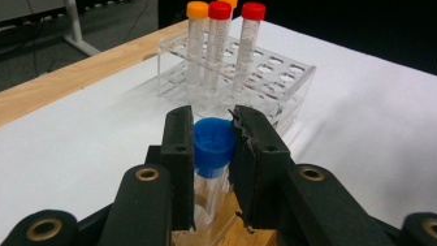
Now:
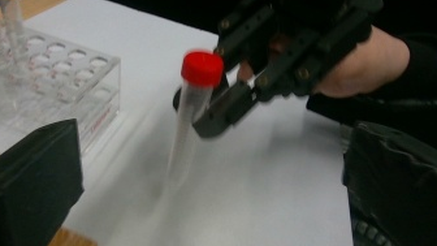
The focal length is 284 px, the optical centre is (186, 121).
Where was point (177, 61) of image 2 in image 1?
[346, 82]
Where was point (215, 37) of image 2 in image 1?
[385, 62]
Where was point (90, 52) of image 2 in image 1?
[288, 61]
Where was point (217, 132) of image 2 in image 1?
moved
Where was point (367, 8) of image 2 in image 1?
out of view
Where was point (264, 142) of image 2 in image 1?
out of view
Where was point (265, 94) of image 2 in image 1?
moved
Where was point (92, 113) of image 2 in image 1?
[283, 115]
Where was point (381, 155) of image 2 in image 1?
on the gripper
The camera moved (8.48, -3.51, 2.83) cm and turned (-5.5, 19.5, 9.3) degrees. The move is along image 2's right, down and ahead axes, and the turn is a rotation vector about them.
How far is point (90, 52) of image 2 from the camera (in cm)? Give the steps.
Match in image 1: (288, 61)
Lens distortion: small
Without the rotation = (288, 61) rotated by (5.5, -19.5, -9.3) degrees = (176, 28)
Parallax in x = 176 - 90 = 86 px
Pixels from centre = 176 - 186 = -10 px
Depth = (focal length * move right - pixels from centre * move ahead) / parallax = (284 * 8.48 - (-10) * 2.83) / 86 = (2408.32 - (-28.3)) / 86 = 2436.62 / 86 = 28.3 cm
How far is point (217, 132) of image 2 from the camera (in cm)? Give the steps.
Match in image 1: it moved, so can't triangulate
Depth ≈ 16.7 cm
